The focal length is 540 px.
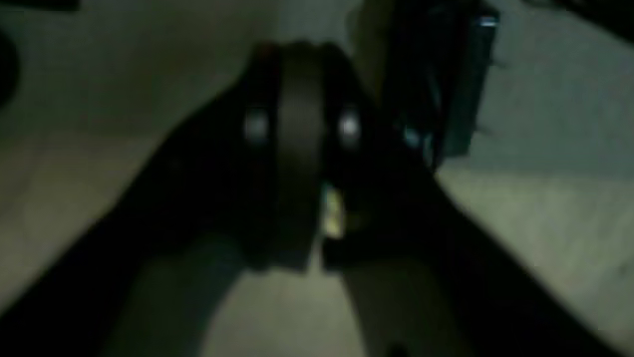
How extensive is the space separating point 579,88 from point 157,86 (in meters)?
0.228

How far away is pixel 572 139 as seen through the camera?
0.314 metres

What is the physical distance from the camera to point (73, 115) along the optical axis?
0.290 m

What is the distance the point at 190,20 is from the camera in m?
0.265

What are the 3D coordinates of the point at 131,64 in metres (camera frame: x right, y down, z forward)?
(-0.098, -0.060, 0.276)

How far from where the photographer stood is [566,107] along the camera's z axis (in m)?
0.302

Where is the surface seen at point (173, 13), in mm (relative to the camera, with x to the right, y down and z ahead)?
(-72, -83, 262)

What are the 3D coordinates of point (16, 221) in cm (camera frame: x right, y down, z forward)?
(-18.5, 2.7, 32.9)

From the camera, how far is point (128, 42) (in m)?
0.269

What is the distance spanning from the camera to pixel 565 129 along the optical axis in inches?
12.18

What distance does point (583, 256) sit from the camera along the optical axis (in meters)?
0.359

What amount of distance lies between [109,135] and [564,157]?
10.24 inches

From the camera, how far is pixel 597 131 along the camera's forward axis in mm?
312

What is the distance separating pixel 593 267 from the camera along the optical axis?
0.365 meters
